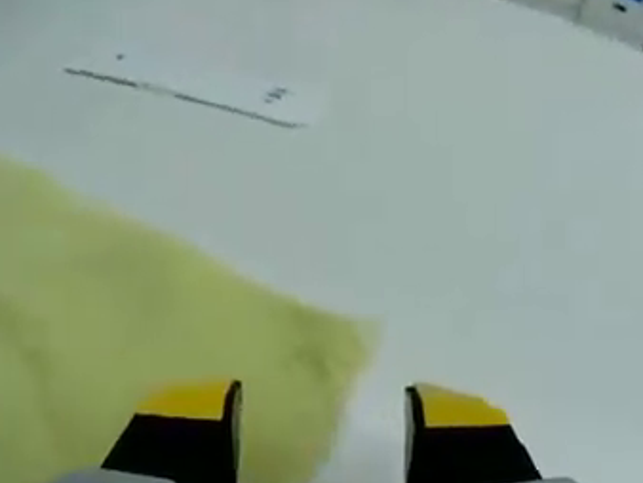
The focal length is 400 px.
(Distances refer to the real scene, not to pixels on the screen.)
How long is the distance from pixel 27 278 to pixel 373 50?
35.7cm

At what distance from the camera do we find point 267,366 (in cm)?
16.1

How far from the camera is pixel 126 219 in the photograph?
0.693 ft

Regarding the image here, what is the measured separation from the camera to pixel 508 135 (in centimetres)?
28.2

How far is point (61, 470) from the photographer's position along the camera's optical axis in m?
0.114

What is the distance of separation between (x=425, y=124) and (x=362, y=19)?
9.13 inches

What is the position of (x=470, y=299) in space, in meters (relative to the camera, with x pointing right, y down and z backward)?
(0.073, 0.030, -0.189)

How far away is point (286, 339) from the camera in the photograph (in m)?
0.170

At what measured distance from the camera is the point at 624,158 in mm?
273

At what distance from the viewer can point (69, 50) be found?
37.7cm

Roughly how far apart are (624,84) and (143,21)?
63.9 centimetres

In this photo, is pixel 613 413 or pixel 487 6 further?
pixel 487 6

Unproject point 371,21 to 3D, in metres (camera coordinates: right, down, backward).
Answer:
(0.062, -0.260, -0.428)

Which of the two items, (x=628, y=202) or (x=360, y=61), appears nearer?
(x=628, y=202)

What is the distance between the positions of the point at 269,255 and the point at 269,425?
0.087 m

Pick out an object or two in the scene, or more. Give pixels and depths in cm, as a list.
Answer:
- garment (65,320): 15.8 cm

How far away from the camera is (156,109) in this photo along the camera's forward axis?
0.288 m

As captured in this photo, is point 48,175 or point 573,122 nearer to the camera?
point 48,175
